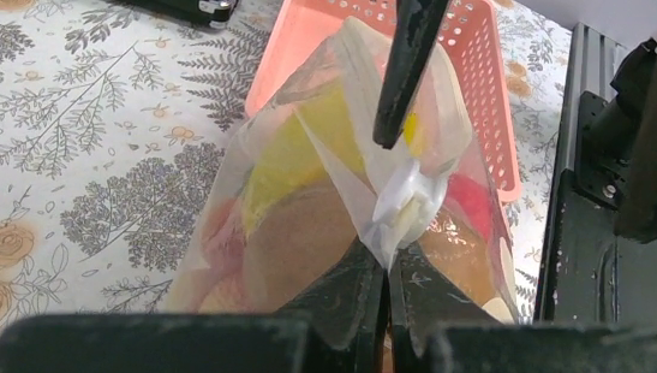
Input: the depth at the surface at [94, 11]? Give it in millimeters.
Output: 491 mm
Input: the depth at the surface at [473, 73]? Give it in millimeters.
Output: 525 mm
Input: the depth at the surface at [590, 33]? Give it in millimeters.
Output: 774 mm
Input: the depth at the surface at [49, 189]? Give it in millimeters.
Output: 371 mm
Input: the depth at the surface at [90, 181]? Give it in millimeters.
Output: 384 mm
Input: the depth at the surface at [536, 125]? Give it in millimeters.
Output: 578 mm
